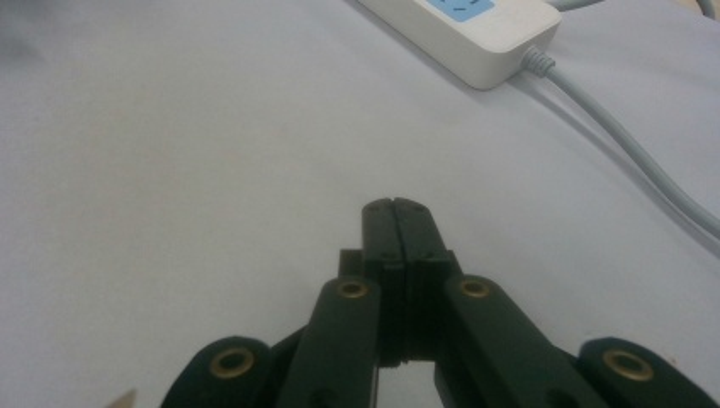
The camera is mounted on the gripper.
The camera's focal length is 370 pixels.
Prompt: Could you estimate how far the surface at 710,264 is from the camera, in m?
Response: Somewhere near 0.178 m.

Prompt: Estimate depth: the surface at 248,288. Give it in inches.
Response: 6.3 in.

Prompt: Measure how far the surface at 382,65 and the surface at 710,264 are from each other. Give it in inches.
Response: They're about 8.0 in apart.

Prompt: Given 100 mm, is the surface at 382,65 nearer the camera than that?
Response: No

